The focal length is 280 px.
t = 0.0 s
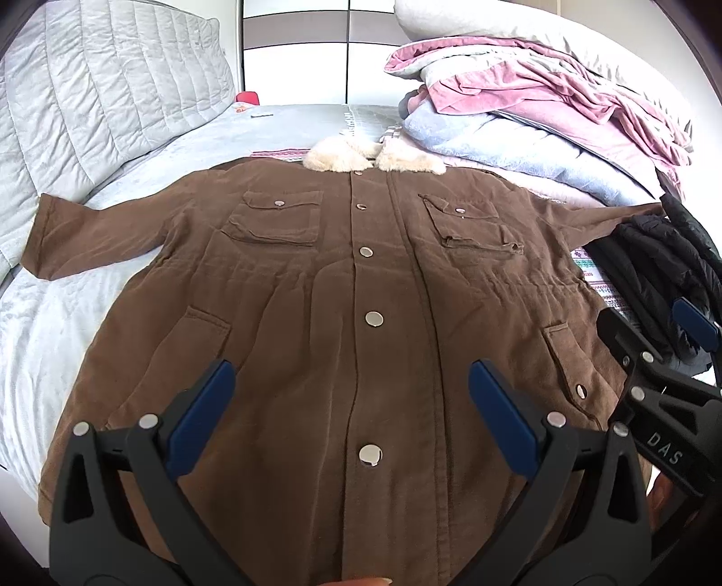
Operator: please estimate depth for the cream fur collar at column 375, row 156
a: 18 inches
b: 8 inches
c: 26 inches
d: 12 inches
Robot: a: 18 inches
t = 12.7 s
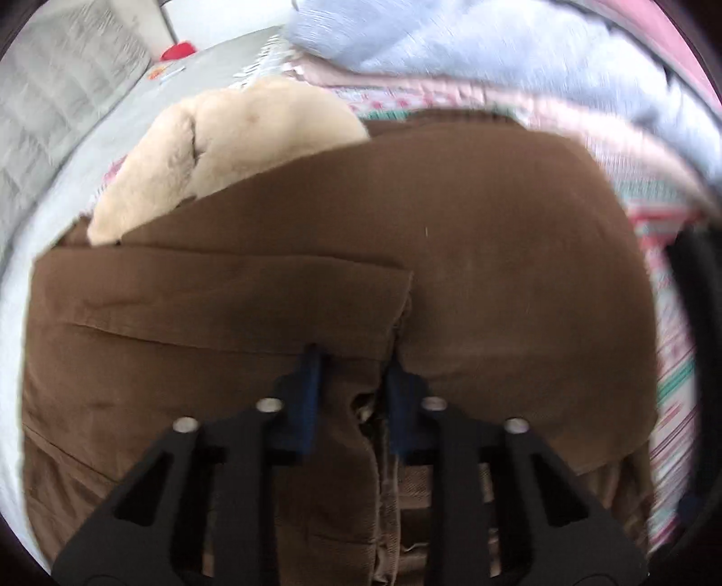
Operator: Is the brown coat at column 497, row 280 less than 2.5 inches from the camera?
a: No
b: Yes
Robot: a: No
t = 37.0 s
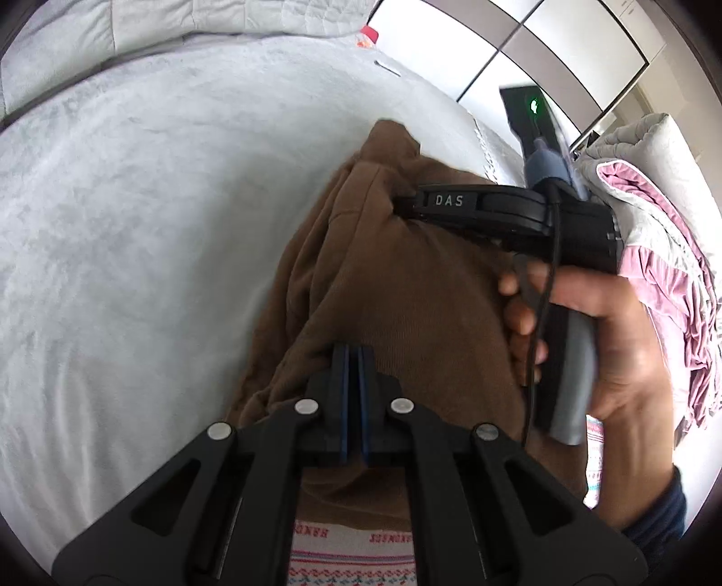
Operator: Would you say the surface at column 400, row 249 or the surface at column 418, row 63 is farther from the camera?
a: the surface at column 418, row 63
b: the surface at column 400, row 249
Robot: a: the surface at column 418, row 63
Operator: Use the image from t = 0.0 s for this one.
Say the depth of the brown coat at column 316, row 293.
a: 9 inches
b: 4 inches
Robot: a: 9 inches
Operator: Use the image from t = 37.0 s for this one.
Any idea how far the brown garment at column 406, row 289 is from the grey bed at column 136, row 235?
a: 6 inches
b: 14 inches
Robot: a: 6 inches
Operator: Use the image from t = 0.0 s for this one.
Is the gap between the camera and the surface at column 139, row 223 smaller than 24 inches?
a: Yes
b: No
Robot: a: Yes
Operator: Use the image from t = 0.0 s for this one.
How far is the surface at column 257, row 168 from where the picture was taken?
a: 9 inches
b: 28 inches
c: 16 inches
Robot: c: 16 inches
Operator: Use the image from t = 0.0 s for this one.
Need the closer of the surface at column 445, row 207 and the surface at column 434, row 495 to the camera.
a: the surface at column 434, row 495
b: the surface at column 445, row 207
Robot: a: the surface at column 434, row 495
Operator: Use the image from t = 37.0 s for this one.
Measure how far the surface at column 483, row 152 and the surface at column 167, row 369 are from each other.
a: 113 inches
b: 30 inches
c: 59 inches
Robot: b: 30 inches
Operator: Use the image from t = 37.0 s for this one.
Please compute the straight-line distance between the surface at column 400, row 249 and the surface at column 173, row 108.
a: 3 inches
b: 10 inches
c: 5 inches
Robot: b: 10 inches
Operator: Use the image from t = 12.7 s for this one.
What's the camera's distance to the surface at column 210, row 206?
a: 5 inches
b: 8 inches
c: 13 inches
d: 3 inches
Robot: a: 5 inches
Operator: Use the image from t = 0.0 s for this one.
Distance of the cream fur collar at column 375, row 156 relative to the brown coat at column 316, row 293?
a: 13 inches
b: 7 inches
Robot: a: 13 inches
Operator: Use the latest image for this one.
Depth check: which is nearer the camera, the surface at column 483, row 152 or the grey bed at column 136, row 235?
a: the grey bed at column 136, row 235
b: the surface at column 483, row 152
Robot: a: the grey bed at column 136, row 235
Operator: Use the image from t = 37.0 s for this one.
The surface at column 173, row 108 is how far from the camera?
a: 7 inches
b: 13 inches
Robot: a: 7 inches
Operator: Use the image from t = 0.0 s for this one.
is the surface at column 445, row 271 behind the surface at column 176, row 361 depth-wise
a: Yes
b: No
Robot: a: Yes
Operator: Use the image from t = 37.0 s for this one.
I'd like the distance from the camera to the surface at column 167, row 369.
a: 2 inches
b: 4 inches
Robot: b: 4 inches
